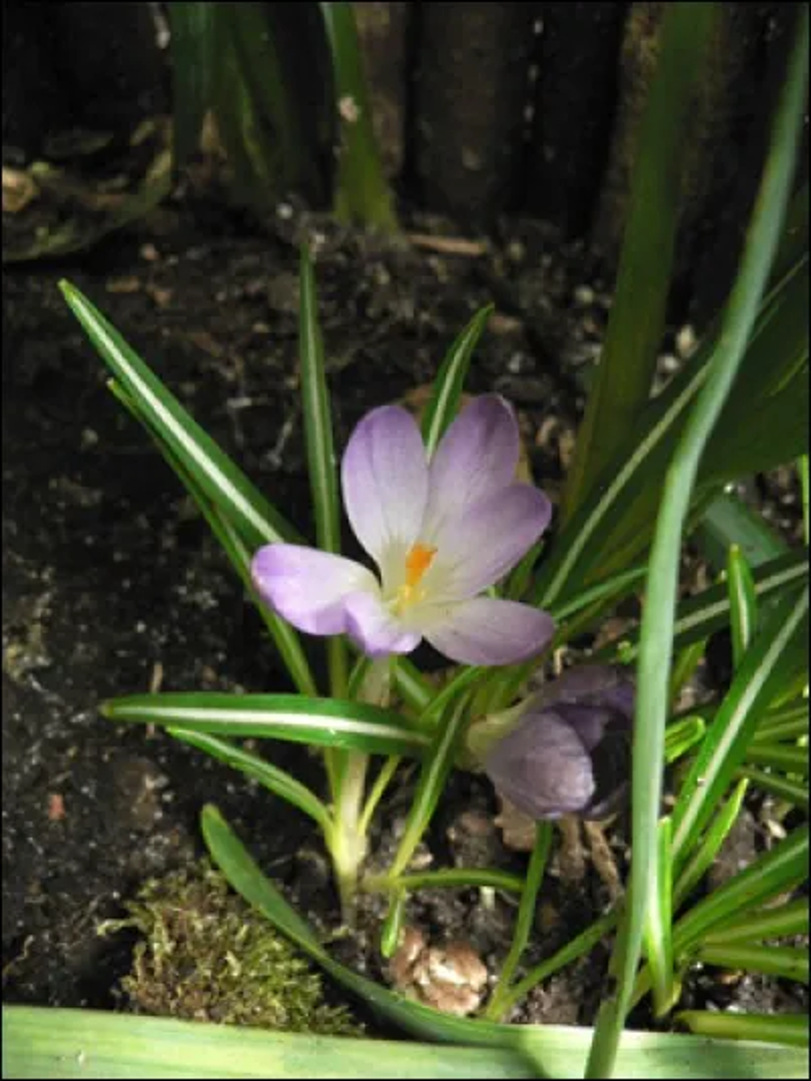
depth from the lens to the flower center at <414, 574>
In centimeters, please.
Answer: Roughly 39.0 centimeters.
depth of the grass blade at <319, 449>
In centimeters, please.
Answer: Roughly 42.8 centimeters.
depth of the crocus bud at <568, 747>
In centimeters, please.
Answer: Roughly 38.0 centimeters.
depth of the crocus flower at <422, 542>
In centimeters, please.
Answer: Roughly 40.3 centimeters.
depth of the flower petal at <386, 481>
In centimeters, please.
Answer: Roughly 39.2 centimeters.
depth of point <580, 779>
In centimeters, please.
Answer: Roughly 37.7 centimeters.
